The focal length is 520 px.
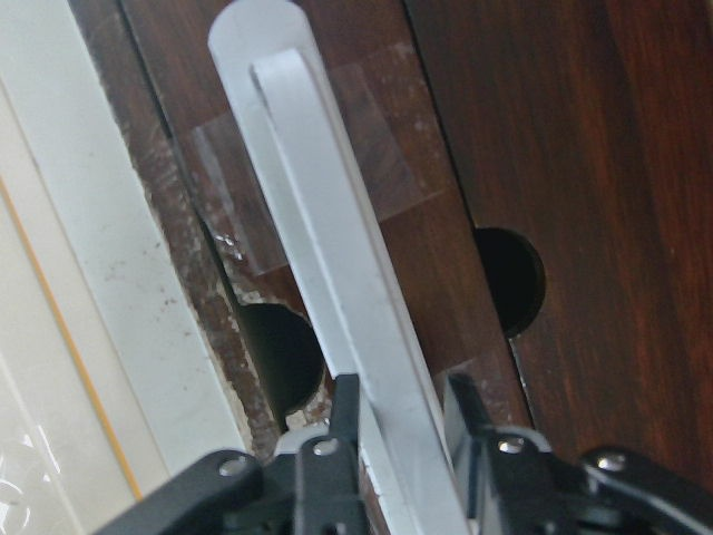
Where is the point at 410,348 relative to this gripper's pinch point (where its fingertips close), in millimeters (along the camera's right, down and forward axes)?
(1, -16, -17)

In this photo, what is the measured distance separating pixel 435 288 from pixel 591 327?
0.058 m

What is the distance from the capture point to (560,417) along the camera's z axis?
0.183m

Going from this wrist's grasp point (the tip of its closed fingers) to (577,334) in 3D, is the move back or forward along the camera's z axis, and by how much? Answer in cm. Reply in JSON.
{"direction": "forward", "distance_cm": 2.1}

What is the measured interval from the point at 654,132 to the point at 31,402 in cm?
22.3

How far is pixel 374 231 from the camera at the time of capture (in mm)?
143

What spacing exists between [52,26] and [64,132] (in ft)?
0.101

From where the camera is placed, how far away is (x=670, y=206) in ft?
0.585

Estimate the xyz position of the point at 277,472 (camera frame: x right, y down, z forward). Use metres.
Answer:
(-0.018, 0.044, 0.110)

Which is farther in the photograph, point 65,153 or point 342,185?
point 65,153

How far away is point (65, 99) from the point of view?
156mm

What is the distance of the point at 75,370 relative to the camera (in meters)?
0.166

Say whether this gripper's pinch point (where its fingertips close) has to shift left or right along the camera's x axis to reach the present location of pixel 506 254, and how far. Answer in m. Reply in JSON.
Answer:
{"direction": "right", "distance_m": 0.035}

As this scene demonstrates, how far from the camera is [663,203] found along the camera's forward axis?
0.178 m

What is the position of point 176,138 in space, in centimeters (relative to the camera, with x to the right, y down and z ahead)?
(-5.7, -3.8, 15.7)

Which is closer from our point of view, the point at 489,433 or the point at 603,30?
the point at 489,433

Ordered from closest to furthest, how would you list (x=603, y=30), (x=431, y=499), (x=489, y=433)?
(x=489, y=433)
(x=431, y=499)
(x=603, y=30)

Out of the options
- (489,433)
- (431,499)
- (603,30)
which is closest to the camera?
(489,433)

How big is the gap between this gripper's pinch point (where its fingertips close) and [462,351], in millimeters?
28

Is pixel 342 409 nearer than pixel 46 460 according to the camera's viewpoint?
Yes

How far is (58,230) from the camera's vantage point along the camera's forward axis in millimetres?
161

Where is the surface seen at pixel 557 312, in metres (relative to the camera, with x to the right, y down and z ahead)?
(0.066, 0.016, 0.178)

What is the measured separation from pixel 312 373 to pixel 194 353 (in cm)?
3.9

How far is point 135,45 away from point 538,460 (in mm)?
153

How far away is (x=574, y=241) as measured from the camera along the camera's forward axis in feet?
0.577

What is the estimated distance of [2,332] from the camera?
0.163m

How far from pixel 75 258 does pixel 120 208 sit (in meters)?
0.021
